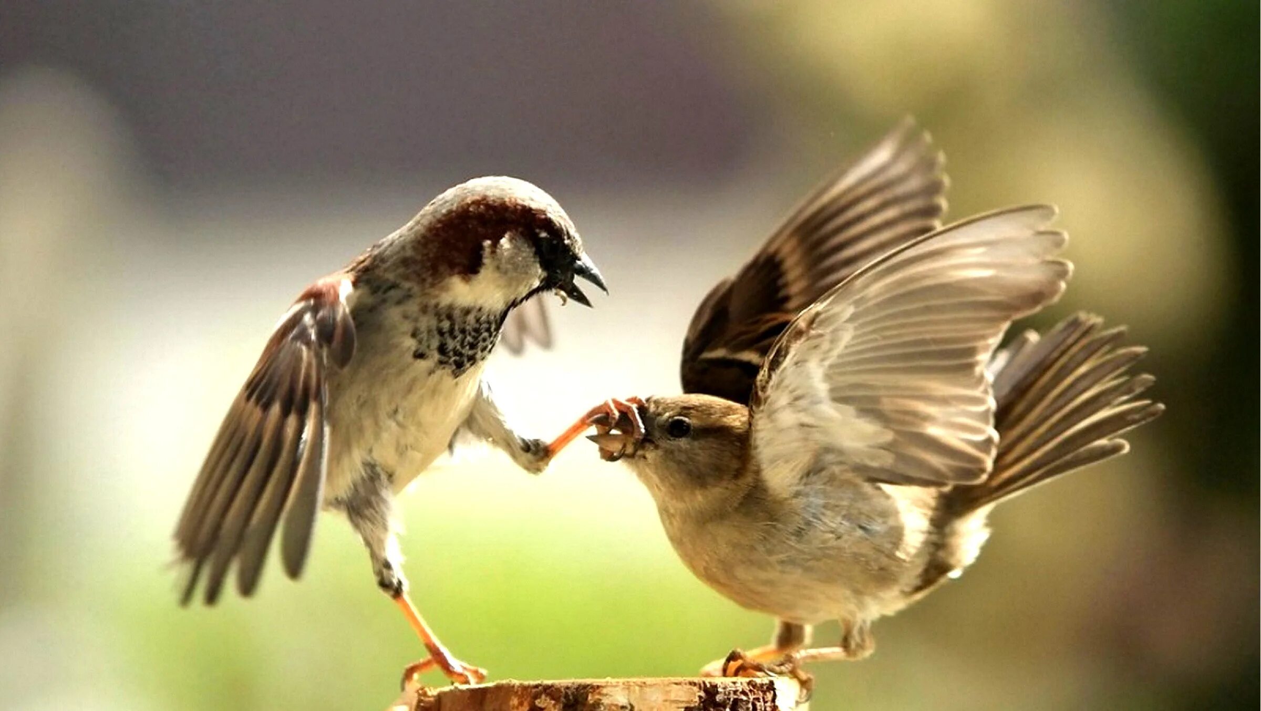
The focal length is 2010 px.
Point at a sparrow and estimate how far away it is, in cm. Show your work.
Pixel: (870, 405)
Opposite edges: (694, 571), (1062, 234)
Apparent size = sqrt((1062 - 694)**2 + (571 - 234)**2) = 499 px
True size ~ 10.8 cm
Distance = focal length * true size / apparent size = 2010 * 10.8 / 499 = 43.5 cm
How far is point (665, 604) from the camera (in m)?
0.593
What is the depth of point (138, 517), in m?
0.571
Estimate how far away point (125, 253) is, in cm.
59.2
